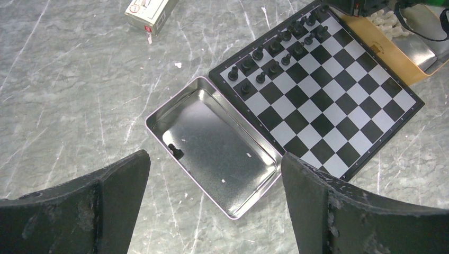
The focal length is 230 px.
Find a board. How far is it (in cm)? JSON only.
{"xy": [329, 107], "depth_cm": 39.3}
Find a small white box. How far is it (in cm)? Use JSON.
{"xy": [147, 12], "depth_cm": 38.5}
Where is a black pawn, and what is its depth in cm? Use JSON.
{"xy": [233, 75], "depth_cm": 38.2}
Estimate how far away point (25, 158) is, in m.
0.343
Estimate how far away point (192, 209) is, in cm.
34.8
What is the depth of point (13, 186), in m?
0.333
